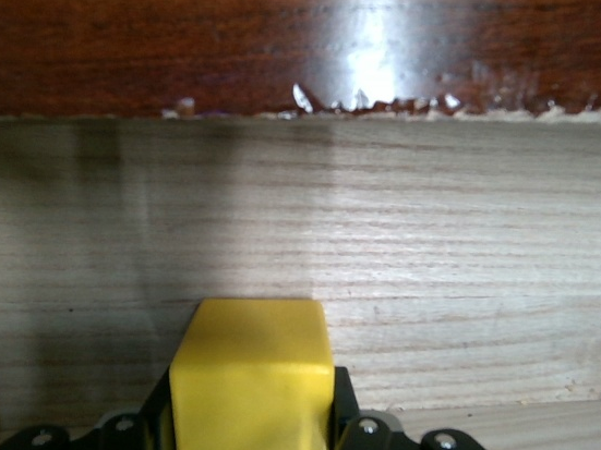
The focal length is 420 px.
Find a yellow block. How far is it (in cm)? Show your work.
Pixel: (253, 367)
Endpoints: (172, 397), (332, 397)
Apparent span = 332 − 172 = 160 px
Actual span ≈ 4.9 cm
Distance from the camera = focal length × actual span / apparent span = 420 × 4.9 / 160 = 12.9 cm
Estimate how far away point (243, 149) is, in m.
0.16
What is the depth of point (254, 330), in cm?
14.8
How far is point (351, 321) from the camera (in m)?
0.18
